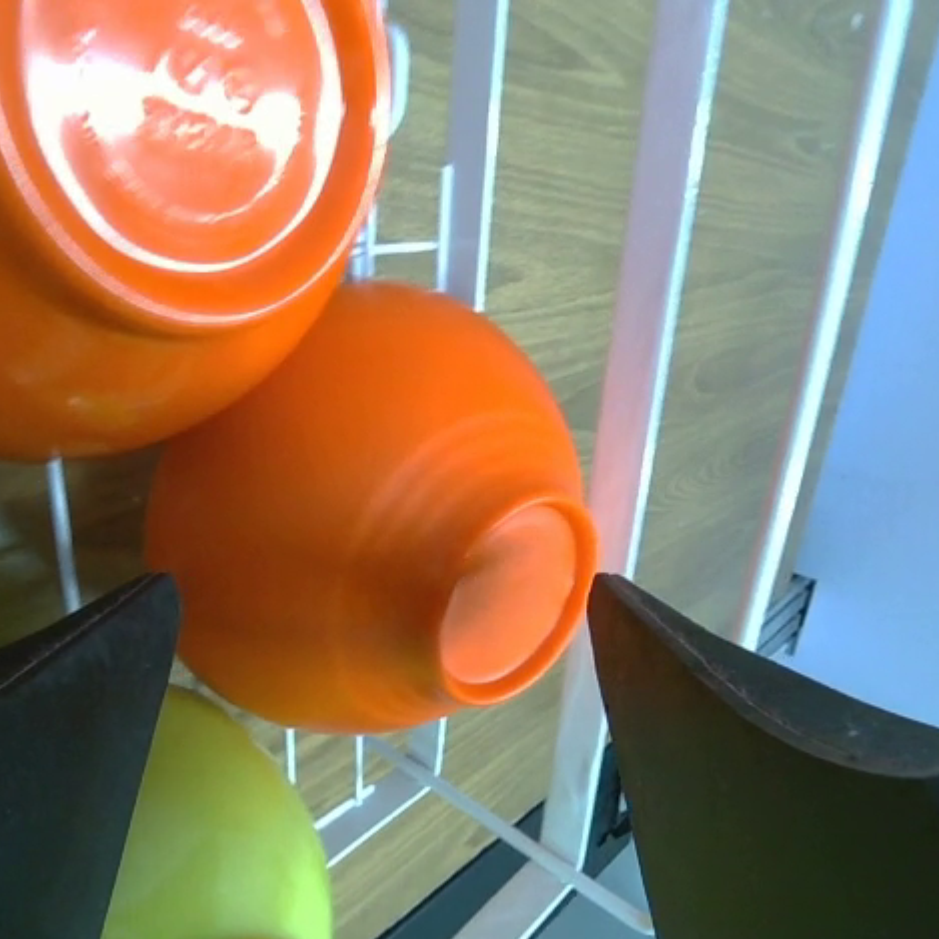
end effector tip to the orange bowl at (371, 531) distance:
1.4 cm
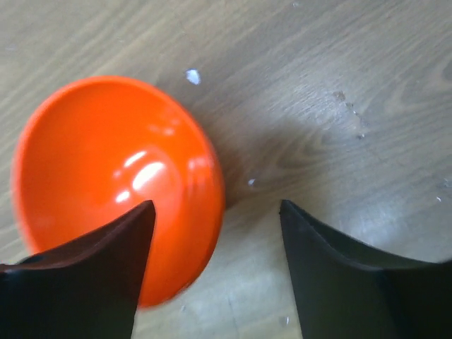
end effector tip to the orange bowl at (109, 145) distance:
7.3 cm
